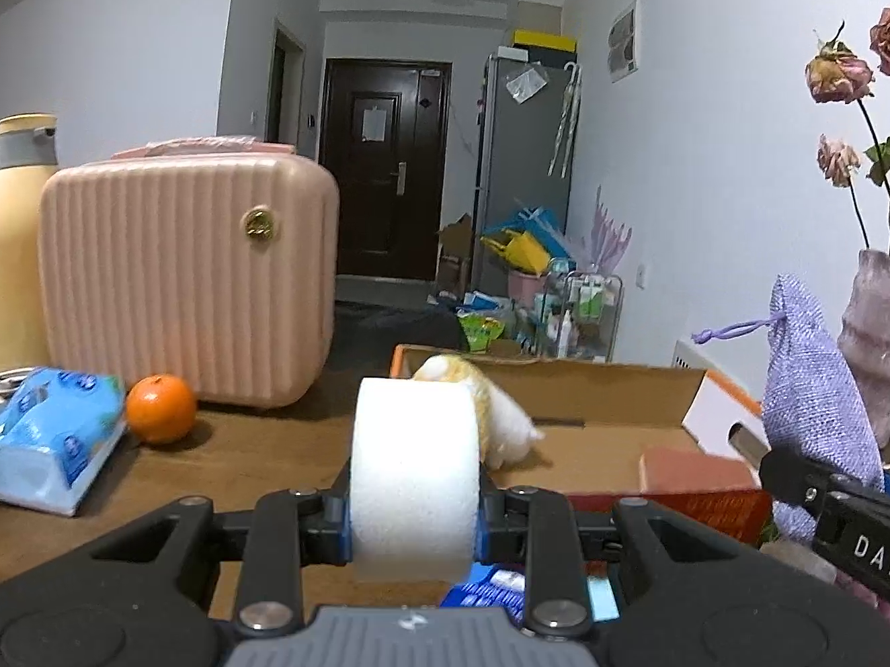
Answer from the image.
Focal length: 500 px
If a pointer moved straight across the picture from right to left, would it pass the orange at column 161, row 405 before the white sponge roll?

No

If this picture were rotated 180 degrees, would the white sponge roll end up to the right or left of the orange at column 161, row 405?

Left

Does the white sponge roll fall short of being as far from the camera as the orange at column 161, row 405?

Yes

